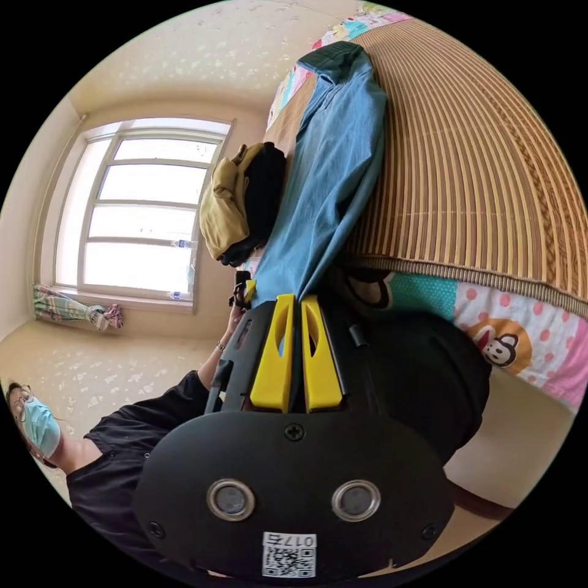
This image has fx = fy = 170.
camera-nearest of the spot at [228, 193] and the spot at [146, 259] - The spot at [228, 193].
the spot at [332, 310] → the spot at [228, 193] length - 406 mm.
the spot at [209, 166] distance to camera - 1293 mm.
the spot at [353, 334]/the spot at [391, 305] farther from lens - The spot at [391, 305].
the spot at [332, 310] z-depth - 102 mm.
